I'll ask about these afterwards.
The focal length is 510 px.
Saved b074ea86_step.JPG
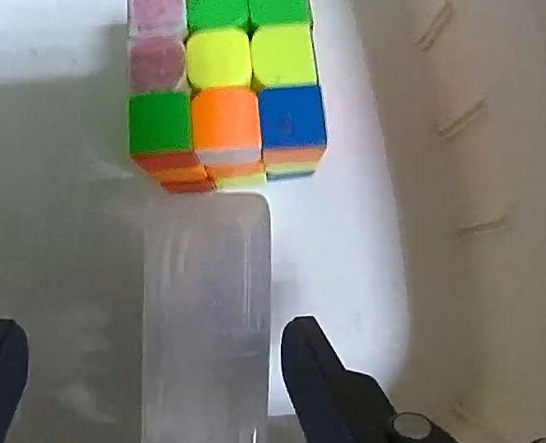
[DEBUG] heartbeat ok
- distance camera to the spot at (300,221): 181 mm
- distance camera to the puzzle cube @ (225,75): 131 mm
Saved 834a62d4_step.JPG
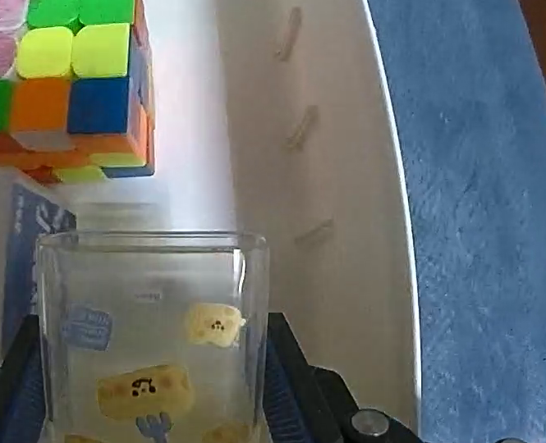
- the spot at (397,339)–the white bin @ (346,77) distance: 66 mm
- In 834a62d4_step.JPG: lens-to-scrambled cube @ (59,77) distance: 131 mm
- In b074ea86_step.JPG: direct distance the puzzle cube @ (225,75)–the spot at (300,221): 67 mm
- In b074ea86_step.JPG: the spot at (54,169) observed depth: 181 mm
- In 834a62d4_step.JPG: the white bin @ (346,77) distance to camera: 127 mm
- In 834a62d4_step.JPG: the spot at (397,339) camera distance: 105 mm
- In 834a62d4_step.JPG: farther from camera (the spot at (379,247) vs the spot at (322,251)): the spot at (322,251)
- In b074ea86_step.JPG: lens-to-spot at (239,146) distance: 129 mm
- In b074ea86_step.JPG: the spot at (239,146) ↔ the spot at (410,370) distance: 107 mm
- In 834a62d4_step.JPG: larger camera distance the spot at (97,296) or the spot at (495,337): the spot at (495,337)
